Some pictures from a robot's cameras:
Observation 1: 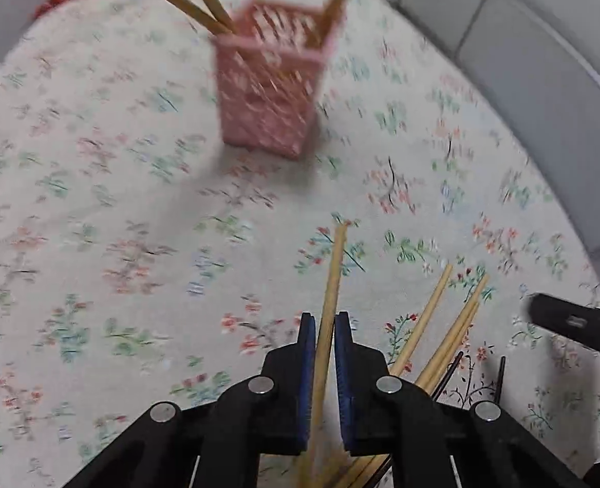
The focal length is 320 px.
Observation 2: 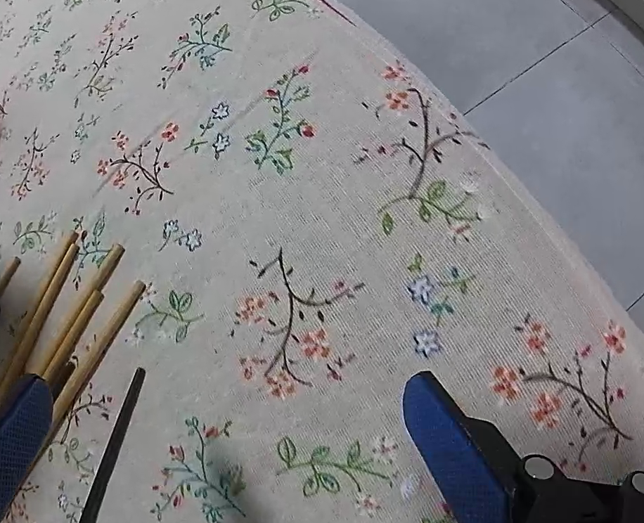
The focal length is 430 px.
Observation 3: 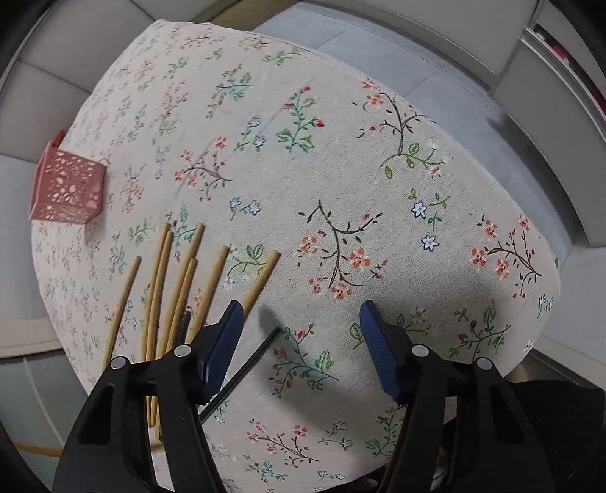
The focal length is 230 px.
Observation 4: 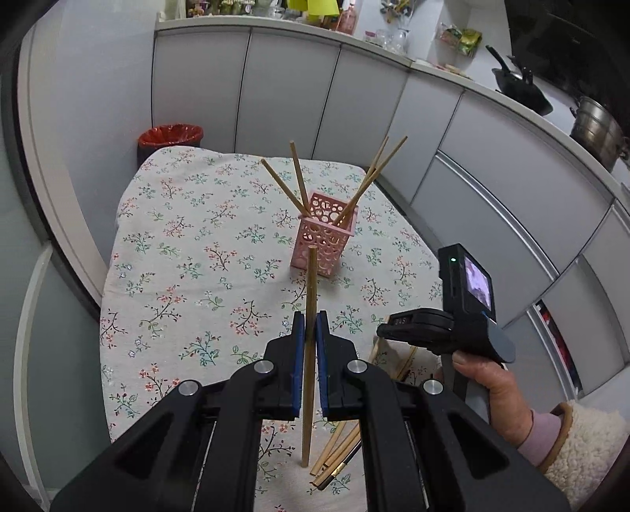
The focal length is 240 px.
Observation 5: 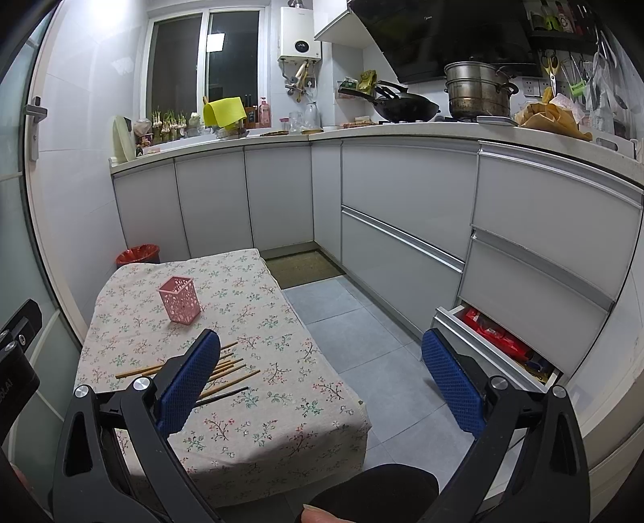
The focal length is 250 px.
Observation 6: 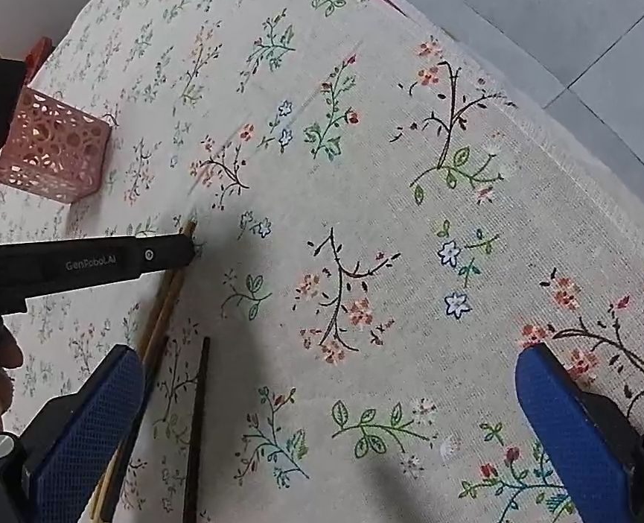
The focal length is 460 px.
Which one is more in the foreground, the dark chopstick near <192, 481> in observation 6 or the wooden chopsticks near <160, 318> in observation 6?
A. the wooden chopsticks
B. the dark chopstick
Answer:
B
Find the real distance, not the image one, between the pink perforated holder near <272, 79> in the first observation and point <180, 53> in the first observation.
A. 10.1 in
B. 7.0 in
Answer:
B
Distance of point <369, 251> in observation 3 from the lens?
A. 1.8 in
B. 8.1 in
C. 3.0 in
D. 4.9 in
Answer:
D
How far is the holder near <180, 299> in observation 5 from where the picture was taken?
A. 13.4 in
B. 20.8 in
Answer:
B
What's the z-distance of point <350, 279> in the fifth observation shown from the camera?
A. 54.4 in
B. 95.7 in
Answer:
A
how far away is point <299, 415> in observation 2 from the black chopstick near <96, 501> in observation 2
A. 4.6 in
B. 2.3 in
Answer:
A
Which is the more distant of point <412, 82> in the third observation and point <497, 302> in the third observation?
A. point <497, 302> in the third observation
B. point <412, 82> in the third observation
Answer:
B
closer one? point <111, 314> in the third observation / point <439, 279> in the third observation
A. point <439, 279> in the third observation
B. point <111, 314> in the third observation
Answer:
A
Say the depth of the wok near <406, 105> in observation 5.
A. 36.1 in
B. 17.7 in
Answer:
A
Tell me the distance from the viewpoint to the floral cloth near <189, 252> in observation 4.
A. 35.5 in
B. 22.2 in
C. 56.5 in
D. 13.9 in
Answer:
D
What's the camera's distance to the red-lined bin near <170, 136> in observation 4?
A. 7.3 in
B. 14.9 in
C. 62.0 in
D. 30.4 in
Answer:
D
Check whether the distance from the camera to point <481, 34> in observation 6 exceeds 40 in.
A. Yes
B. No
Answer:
B
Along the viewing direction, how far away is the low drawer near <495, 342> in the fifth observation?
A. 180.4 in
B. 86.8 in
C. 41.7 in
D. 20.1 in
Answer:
D
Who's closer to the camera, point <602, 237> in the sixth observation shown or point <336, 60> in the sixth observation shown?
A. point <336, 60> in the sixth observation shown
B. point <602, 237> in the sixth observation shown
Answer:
B
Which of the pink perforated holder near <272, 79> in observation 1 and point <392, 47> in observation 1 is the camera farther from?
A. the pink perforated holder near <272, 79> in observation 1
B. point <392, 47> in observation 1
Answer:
B
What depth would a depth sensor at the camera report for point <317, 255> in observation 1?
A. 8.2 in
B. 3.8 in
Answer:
A
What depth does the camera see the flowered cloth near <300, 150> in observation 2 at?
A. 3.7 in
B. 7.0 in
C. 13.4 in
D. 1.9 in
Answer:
B
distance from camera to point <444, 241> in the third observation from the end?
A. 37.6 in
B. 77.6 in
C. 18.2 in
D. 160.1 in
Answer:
A
